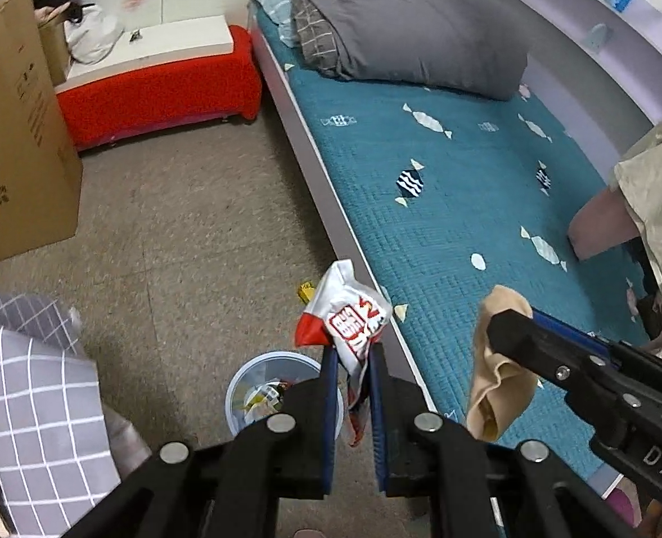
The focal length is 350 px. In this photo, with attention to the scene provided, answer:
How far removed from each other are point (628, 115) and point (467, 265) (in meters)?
1.07

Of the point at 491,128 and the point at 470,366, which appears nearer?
the point at 470,366

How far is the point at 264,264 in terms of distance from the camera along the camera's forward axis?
1.09 m

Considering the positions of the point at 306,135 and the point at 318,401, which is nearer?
the point at 318,401

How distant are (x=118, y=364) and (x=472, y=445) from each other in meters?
1.04

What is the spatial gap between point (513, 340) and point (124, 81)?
1.31 metres

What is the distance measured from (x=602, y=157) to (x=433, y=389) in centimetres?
127.9

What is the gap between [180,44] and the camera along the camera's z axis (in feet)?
3.18

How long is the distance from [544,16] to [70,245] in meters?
2.08

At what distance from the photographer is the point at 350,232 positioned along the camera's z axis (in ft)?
2.42

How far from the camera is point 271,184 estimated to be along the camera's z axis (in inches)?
48.98

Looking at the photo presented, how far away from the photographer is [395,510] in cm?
81.5

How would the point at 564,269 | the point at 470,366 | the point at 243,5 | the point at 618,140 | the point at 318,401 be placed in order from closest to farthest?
the point at 318,401, the point at 470,366, the point at 564,269, the point at 618,140, the point at 243,5

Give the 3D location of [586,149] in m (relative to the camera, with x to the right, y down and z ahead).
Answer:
(1.104, -0.526, 1.138)

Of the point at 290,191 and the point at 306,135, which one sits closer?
the point at 306,135

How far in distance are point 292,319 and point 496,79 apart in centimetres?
110.0

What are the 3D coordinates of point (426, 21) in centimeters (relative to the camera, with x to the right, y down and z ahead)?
(27.9, -75.3, 82.5)

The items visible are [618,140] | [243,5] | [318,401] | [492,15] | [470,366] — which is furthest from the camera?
[243,5]

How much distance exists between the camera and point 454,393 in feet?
1.89

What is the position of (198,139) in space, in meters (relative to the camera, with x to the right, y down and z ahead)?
(-0.545, -0.524, 1.273)

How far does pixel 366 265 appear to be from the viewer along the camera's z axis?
2.299ft

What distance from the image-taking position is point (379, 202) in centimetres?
74.8

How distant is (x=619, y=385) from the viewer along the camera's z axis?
0.08 m
